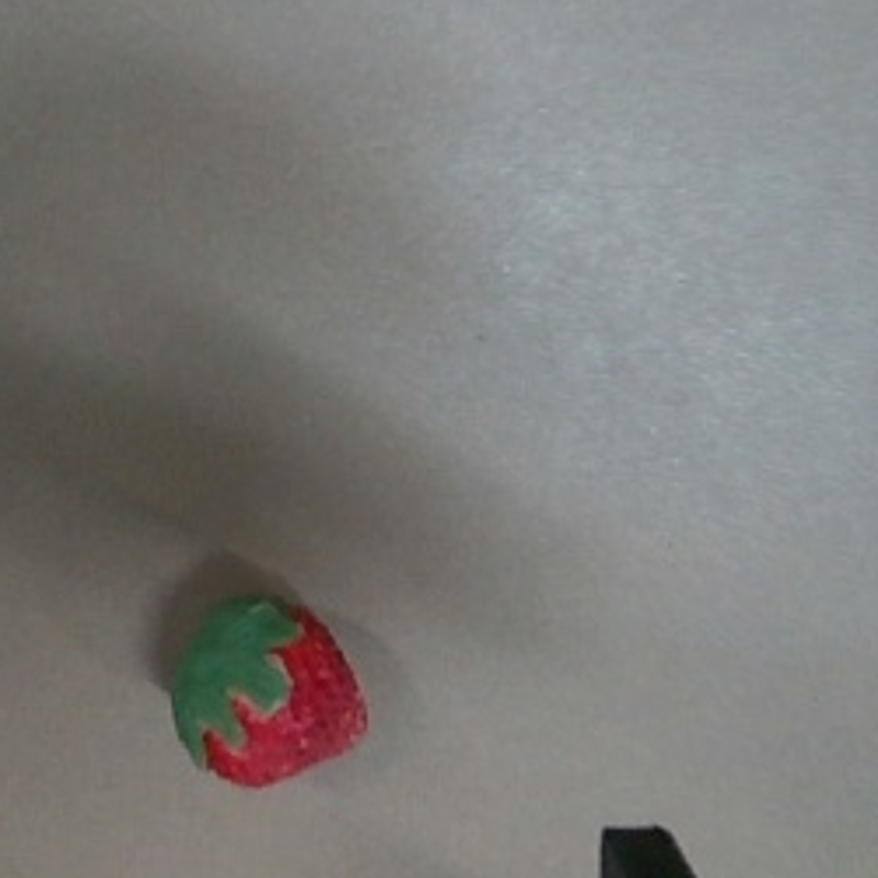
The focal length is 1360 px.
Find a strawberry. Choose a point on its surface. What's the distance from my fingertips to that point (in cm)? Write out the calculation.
Where the fingertips would meet: at (206, 869), depth ≈ 16.4 cm
Strawberry: at (267, 701), depth ≈ 22.2 cm
Ahead = object depth - fingertip depth = 22.2 - 16.4 = 5.8 cm
Right of the fingertips ≈ 0.6 cm
Down from the fingertips ≈ -0.7 cm
Straight-line distance = √(ahead² + right² + down²) = √(5.8² + 0.6² + (-0.7)²) = 5.9 cm
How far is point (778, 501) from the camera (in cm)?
23.5
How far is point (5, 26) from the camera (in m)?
0.22
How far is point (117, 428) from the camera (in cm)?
23.6
